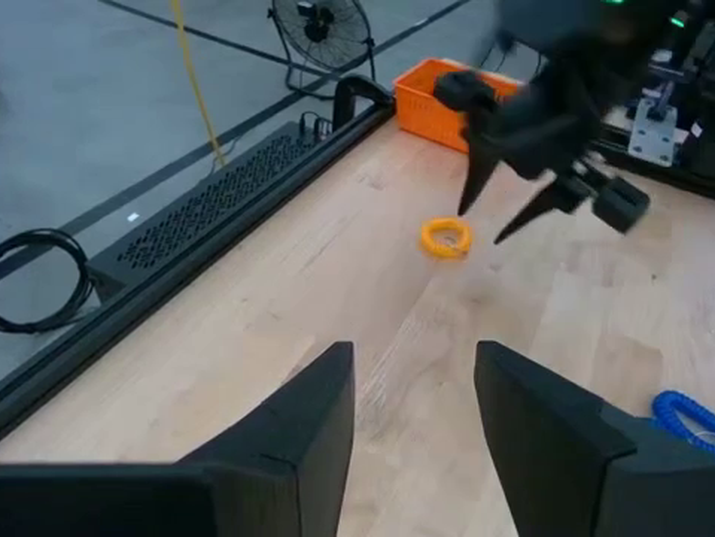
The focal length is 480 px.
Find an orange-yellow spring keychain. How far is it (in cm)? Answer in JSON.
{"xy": [443, 251], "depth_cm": 43.1}
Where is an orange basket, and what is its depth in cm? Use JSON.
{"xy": [426, 118], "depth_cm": 56.1}
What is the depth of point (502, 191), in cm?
52.0
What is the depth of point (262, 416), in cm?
7.0
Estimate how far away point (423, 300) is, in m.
0.392
